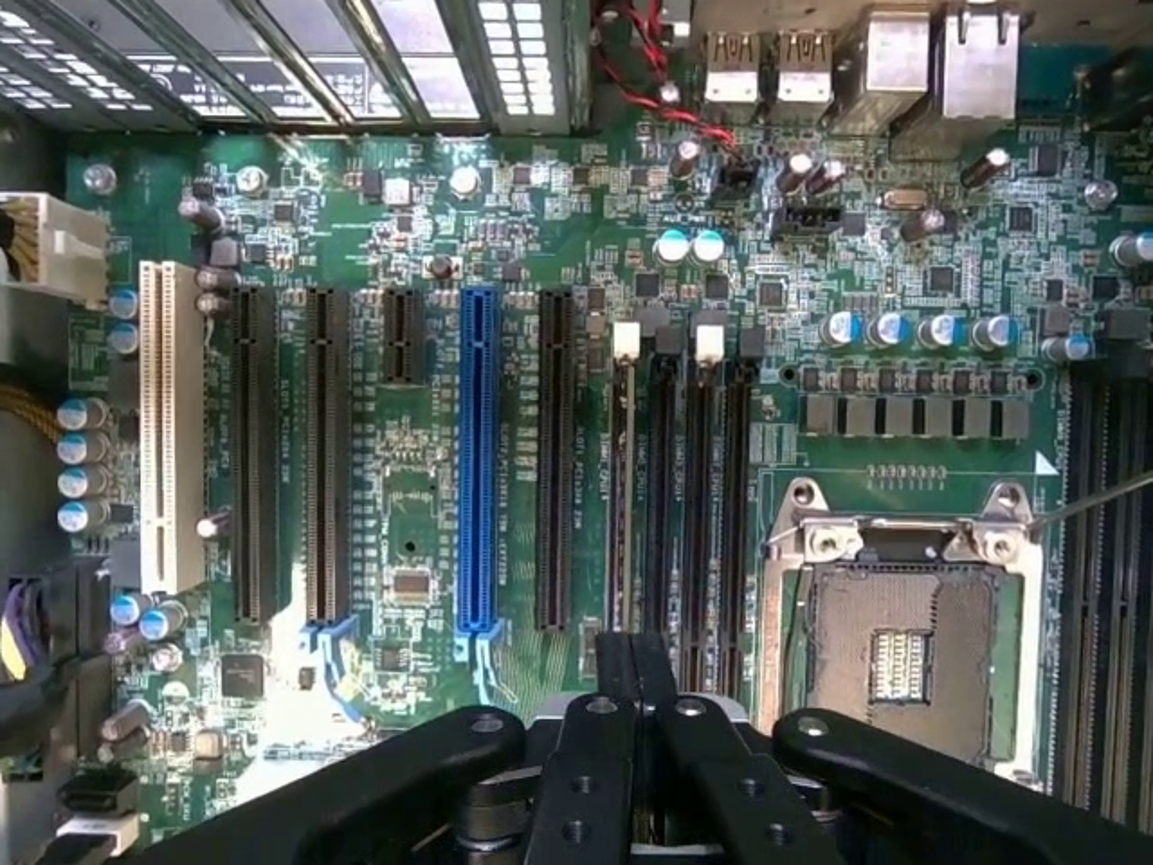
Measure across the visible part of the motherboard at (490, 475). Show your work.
Actual size ≈ 26.4 cm
Edges: (102, 489), (1065, 456)
Apparent size = √((1065 − 102)² + (489 − 456)²) = 964 px
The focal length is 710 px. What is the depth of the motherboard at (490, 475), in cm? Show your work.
Depth = focal length × actual size / apparent size = 710 × 26.4 / 964 = 19.4 cm
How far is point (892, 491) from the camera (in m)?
0.192
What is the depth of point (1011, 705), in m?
0.194
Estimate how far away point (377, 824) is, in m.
0.083
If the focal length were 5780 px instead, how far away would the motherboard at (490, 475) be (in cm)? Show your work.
Depth = focal length × actual size / apparent size = 5780 × 26.4 / 964 = 158.3 cm
